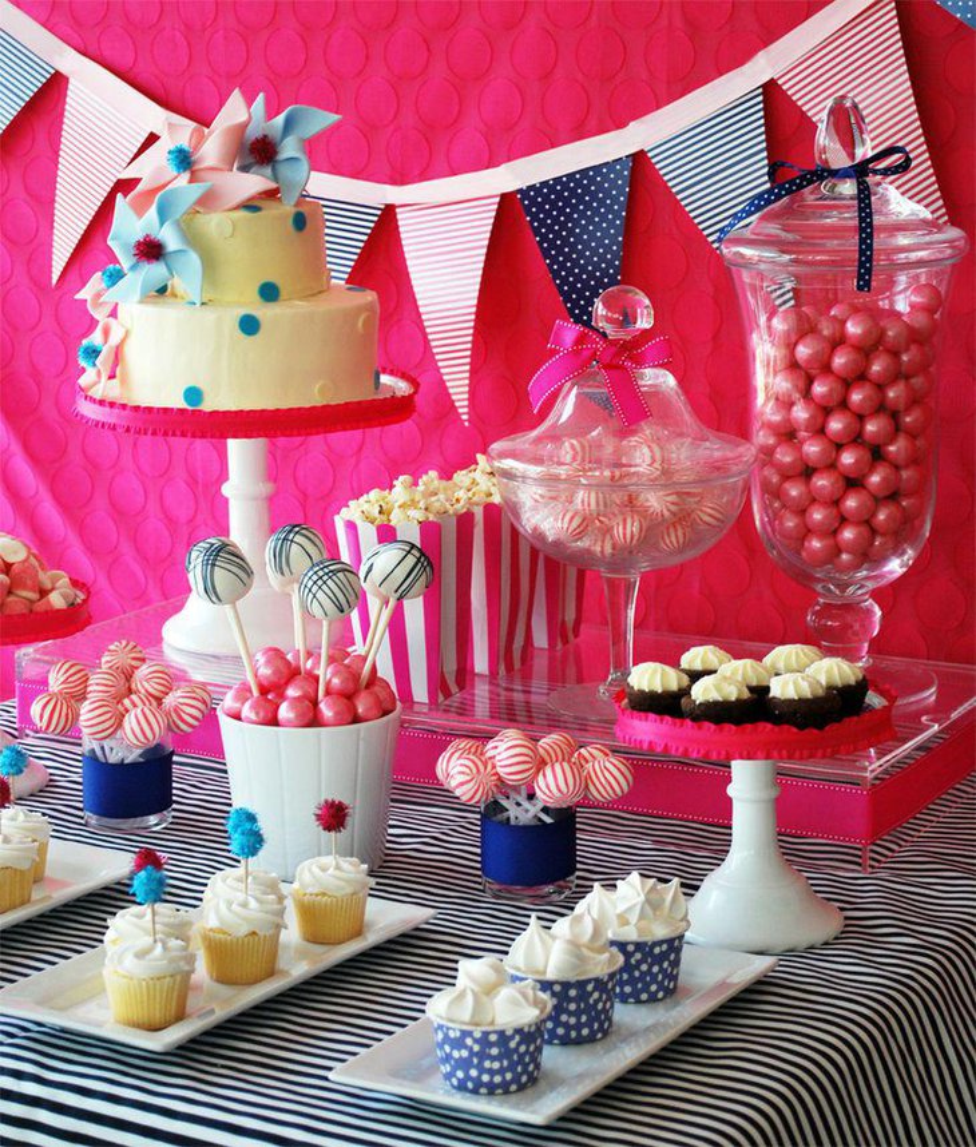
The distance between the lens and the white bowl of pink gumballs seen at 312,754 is 1.642 m.
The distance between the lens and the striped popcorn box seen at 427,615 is 1.850 m.
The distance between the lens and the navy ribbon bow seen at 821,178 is 1.793 m.
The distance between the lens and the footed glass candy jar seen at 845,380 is 1.768 m.
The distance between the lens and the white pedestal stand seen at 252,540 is 2.005 m.
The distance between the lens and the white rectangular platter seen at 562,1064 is 1.407 m.
